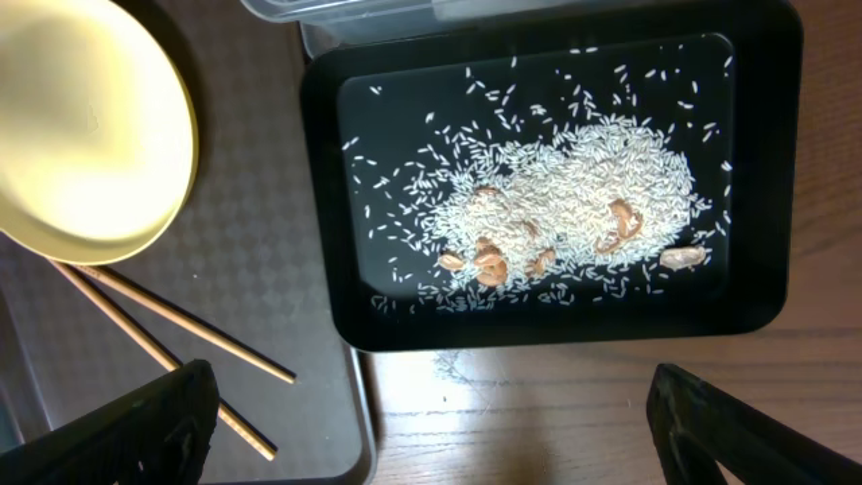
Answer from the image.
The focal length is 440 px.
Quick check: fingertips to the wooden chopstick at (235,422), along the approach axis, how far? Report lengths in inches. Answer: 7.2
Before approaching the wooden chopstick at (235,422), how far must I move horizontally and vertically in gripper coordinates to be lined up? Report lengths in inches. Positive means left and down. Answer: +6.1, +8.1
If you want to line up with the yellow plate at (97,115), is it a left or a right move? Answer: left
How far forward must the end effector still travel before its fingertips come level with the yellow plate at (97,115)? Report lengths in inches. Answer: 9.6
